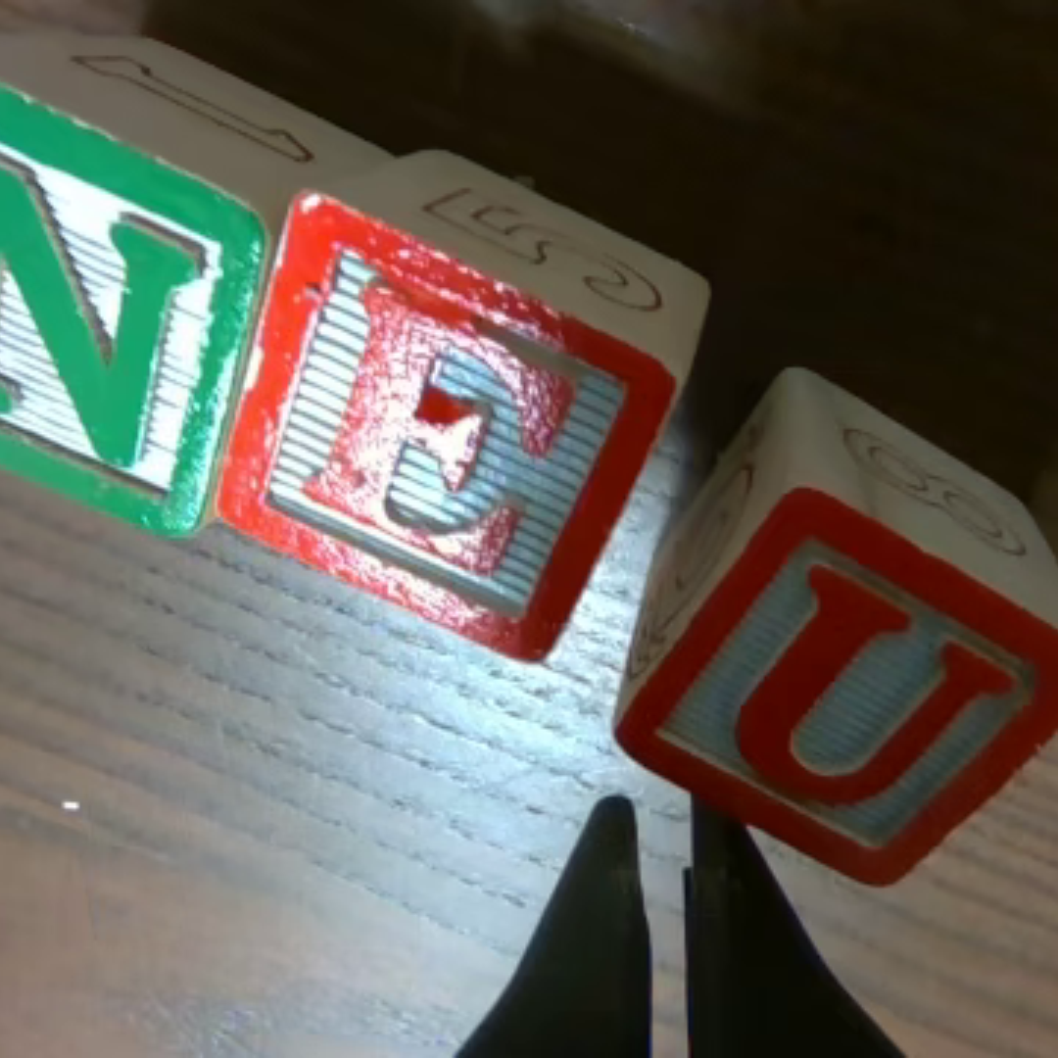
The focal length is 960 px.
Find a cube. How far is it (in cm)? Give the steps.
Location: (480, 327)
Edges: (268, 307), (636, 477)
Size in pixels = sqrt((636 - 268)^2 + (477 - 307)^2) = 405 px
True size ≈ 3.0 cm
Depth = focal length * true size / size in pixels = 960 * 3.0 / 405 = 7.1 cm
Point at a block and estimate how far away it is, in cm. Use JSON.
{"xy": [89, 171], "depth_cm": 6.7}
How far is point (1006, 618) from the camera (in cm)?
7.1
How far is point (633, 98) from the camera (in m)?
0.087
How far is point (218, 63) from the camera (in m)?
0.091
